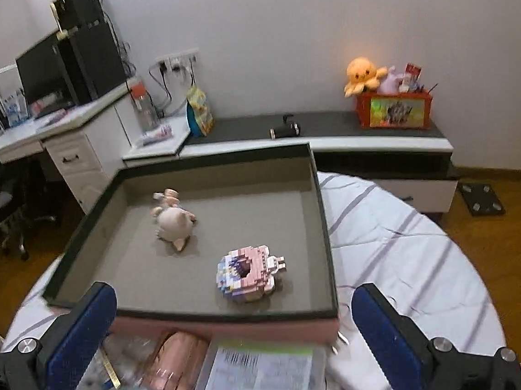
What's the minimum gripper opening that fits around the small block model at 246,271?
The small block model at 246,271: about 64 millimetres.

How far from the camera would you say the small block model at 246,271 is?
Roughly 258 millimetres from the viewpoint.

